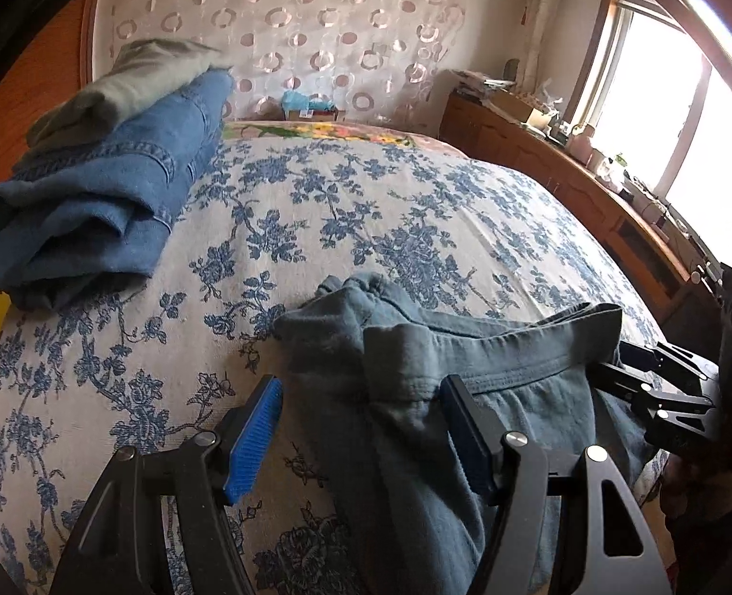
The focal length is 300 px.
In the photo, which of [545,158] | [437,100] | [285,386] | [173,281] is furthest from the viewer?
[437,100]

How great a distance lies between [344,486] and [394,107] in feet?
6.752

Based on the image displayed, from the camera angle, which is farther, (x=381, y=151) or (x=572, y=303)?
(x=381, y=151)

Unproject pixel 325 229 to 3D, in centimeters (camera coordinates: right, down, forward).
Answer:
(-2.8, -4.7, 20.0)

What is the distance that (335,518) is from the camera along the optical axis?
89 mm

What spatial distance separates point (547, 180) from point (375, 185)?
1.391 meters

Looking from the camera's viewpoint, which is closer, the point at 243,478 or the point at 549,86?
the point at 243,478

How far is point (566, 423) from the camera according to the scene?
0.392 feet

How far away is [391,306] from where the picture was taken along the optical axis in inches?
5.17

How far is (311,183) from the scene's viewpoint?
24.1 cm

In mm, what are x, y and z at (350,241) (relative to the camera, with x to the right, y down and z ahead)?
(-11, -37, 197)

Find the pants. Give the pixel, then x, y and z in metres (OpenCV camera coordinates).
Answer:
[416, 398], at (0.017, 0.034, 0.095)

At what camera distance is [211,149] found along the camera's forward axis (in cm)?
22.4

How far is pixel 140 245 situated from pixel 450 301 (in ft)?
0.608

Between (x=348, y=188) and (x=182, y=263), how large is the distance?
0.502 ft

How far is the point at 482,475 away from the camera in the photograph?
66 mm

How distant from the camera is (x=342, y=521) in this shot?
0.088 meters

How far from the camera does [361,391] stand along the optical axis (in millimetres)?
107

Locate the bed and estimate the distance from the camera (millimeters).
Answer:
[320,235], 195 millimeters
